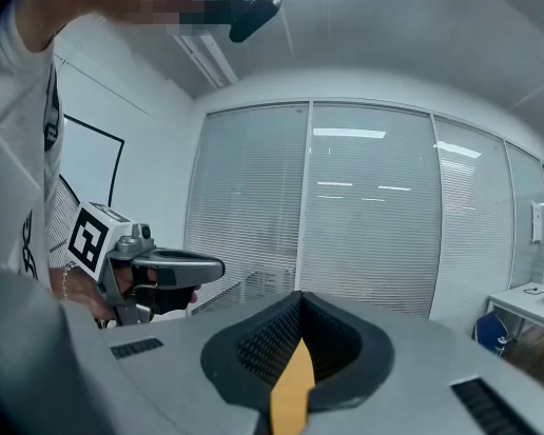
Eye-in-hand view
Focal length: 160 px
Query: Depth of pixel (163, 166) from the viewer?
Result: ~152.0 centimetres
